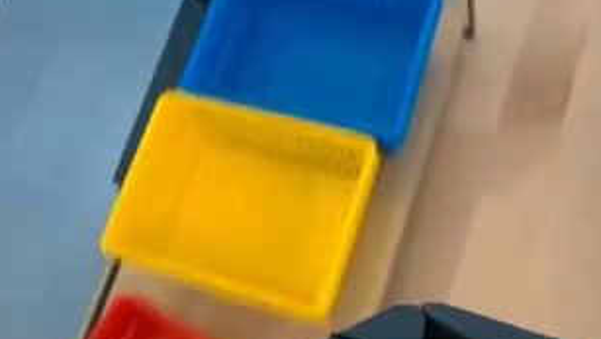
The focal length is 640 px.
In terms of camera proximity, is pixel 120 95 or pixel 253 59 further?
pixel 120 95

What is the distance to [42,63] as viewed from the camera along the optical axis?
181.6 cm

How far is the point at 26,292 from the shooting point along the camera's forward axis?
1.570m

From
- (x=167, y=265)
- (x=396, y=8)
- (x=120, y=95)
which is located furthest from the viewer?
(x=120, y=95)

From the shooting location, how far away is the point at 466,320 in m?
0.094

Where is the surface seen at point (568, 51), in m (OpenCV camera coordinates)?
(0.216, -0.095, 0.500)

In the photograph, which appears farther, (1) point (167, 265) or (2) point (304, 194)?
(2) point (304, 194)

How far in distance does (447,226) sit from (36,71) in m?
1.594

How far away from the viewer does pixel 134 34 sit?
1.765 m

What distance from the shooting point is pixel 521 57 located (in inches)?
20.02

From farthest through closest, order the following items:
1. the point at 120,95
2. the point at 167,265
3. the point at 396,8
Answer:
1. the point at 120,95
2. the point at 396,8
3. the point at 167,265

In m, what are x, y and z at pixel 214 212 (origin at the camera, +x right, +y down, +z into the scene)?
(-0.061, 0.032, 0.466)

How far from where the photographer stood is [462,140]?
1.630ft

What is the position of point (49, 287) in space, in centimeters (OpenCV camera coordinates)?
(-59.6, 28.4, 155.8)

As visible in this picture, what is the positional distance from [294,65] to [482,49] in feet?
0.515

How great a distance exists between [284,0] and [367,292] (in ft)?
0.745

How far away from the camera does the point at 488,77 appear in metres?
0.510

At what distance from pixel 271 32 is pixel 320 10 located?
0.045 meters

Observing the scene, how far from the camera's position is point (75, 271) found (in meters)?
1.555

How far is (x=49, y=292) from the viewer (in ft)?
5.091

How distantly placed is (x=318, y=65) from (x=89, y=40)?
1.459 m

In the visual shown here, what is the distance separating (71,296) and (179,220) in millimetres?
1193

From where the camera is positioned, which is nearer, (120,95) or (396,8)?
(396,8)
